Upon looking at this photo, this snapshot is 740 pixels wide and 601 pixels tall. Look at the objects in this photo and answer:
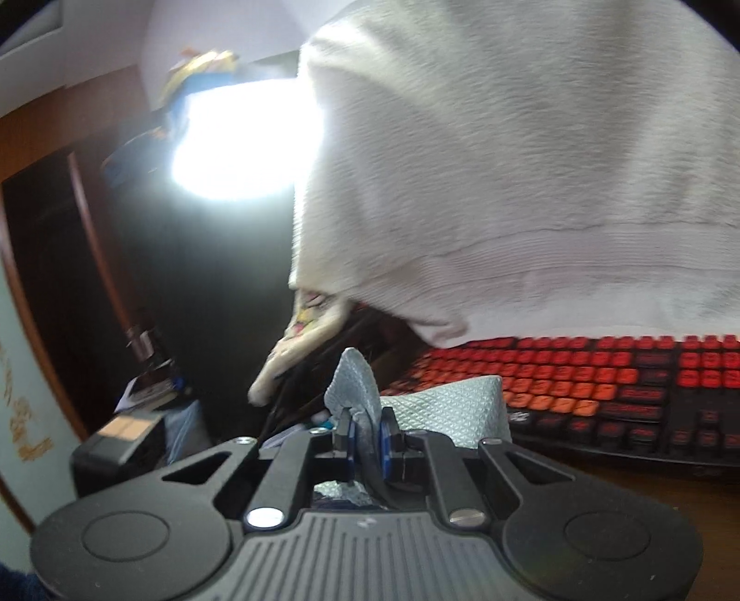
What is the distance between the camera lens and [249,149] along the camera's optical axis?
1.186 feet

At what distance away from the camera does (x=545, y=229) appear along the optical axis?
25.7 cm

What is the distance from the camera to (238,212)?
37.8cm

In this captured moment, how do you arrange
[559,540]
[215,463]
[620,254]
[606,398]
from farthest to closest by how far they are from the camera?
[620,254], [606,398], [215,463], [559,540]

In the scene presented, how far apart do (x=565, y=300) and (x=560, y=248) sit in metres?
0.049

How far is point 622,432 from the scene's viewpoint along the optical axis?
0.152 meters

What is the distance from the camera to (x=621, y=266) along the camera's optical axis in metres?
0.228

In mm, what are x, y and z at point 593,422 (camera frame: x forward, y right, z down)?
(169, 137, 51)

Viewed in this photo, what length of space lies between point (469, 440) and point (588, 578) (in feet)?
0.305

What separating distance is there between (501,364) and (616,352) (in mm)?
102

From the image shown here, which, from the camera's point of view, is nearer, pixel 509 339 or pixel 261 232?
pixel 509 339

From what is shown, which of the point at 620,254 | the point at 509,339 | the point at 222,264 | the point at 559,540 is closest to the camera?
the point at 559,540

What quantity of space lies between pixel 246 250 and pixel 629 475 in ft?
1.404

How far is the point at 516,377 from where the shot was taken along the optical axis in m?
0.249

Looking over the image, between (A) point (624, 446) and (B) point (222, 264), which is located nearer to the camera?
(A) point (624, 446)

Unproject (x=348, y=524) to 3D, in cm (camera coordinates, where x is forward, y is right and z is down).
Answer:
(5.4, -0.3, 3.3)

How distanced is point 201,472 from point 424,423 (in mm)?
94

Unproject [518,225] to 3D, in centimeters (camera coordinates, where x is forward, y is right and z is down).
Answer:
(26.9, 13.4, -9.9)

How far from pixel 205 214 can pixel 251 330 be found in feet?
0.510

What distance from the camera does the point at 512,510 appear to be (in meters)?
0.062

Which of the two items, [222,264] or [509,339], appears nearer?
[509,339]

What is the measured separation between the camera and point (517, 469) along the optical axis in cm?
7.1

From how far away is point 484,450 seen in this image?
0.083 m
